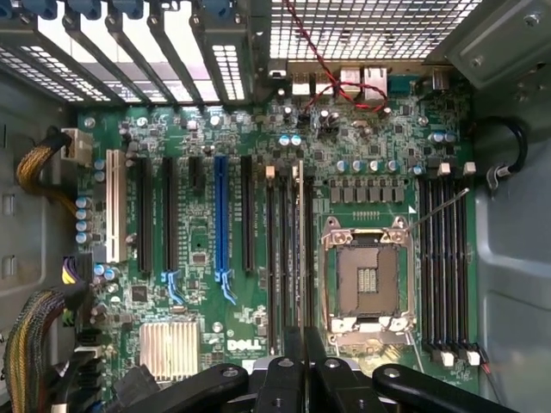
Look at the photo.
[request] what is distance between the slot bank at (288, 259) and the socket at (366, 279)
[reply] 0.065 metres
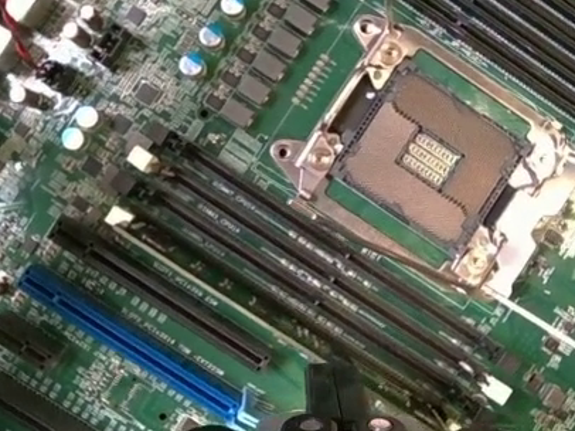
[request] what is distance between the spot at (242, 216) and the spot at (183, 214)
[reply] 0.021 metres
